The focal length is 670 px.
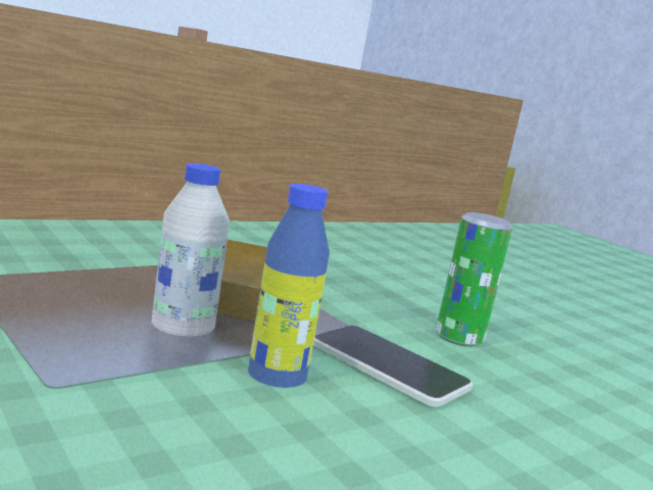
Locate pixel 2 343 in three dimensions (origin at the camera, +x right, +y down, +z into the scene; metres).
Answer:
(-0.257, 0.078, 0.535)

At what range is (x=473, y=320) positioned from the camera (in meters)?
0.694

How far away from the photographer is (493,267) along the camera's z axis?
2.237 ft

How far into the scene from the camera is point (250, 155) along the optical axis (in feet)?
4.077

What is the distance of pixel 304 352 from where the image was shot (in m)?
0.546

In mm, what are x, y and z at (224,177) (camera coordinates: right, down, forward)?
(-184, -123, 1225)

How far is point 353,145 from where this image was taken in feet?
4.517

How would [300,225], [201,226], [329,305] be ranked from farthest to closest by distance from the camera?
[329,305], [201,226], [300,225]

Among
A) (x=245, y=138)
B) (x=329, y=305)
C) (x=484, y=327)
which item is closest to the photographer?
(x=484, y=327)

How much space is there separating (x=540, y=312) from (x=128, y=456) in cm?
60.0

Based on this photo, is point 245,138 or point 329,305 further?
point 245,138

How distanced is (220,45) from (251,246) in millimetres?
496

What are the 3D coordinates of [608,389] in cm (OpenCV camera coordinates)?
(27.7, 14.2, 66.2)

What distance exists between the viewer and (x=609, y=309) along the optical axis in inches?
36.95

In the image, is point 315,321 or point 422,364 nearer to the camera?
point 315,321

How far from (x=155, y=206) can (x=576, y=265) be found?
2.419ft

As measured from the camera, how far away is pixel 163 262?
1.954ft

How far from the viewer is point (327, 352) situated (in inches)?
24.42

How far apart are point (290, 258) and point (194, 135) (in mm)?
706

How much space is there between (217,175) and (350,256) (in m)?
0.408

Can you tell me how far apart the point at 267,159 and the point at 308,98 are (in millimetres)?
141

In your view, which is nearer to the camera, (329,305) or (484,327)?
(484,327)

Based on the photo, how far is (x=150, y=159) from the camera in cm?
113.2
